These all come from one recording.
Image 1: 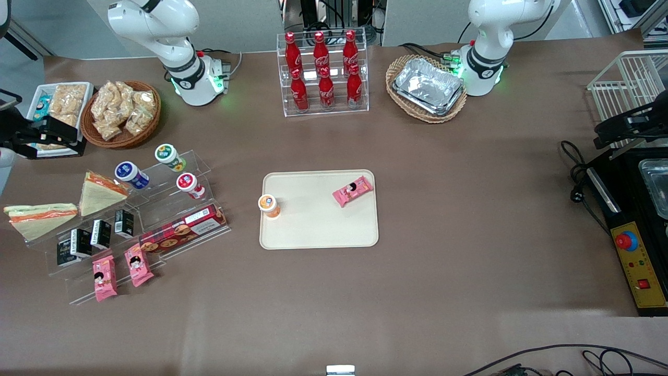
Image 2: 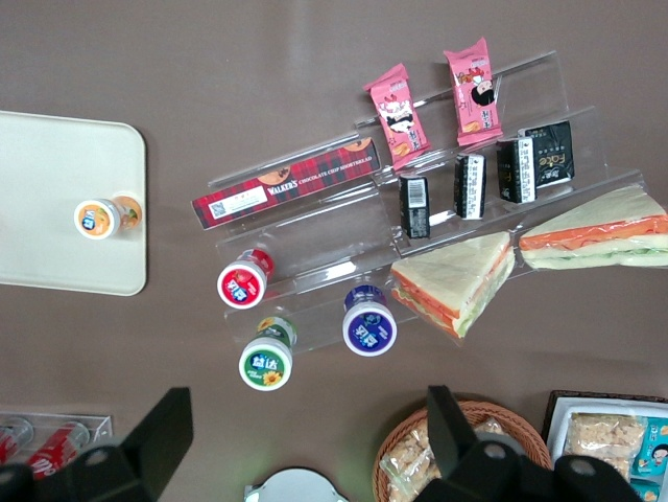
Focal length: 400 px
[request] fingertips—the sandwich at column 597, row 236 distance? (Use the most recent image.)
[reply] 37.3 centimetres
